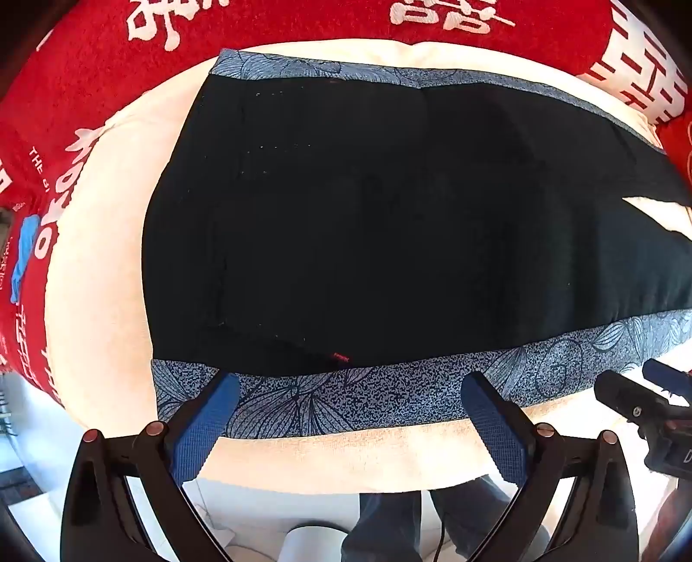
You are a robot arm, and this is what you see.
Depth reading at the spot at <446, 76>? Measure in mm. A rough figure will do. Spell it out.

two hundred one millimetres

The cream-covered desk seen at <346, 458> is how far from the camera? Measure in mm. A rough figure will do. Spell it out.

one hundred seventy-six millimetres

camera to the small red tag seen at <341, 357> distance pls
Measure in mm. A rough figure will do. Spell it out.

one hundred sixty-five millimetres

